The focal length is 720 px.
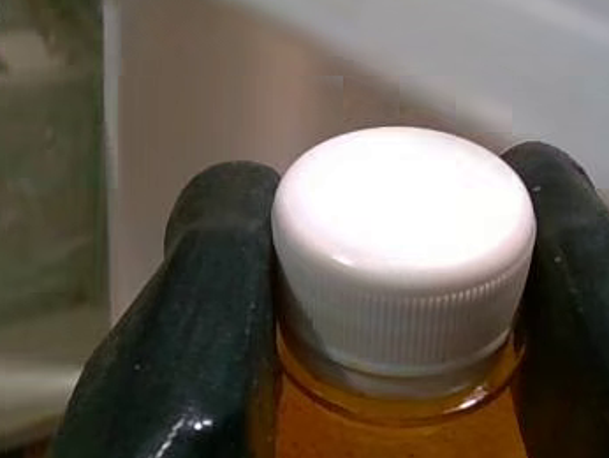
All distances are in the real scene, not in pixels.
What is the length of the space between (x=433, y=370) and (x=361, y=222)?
0.052 ft

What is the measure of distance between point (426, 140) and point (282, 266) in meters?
0.02

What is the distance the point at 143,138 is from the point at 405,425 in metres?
0.22

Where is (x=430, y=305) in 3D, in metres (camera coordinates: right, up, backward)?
(0.012, -0.007, -0.066)

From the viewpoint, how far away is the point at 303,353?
0.07m

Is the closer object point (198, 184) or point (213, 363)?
point (213, 363)

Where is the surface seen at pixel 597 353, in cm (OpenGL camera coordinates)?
(2.5, -1.0, -6.1)

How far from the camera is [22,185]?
52.1 centimetres

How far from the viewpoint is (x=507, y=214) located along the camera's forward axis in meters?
0.07

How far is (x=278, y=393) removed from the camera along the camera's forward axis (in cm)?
7.3

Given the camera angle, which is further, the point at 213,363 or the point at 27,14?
the point at 27,14

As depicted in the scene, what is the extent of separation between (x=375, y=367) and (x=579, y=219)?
0.083ft

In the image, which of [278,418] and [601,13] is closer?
[278,418]

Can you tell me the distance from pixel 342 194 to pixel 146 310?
0.88 inches

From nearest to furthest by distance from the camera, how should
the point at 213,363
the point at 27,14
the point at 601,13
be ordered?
the point at 213,363 → the point at 601,13 → the point at 27,14

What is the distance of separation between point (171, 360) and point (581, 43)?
175mm

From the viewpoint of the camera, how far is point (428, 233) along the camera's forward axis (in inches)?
2.69

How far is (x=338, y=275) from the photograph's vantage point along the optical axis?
67 mm

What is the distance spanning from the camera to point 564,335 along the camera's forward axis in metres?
0.07

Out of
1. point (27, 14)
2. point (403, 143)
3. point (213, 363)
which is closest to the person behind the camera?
point (213, 363)

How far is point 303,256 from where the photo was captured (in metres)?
0.07

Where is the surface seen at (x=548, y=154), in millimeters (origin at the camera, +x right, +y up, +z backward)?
(30, 9, -86)

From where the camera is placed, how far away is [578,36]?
0.20m
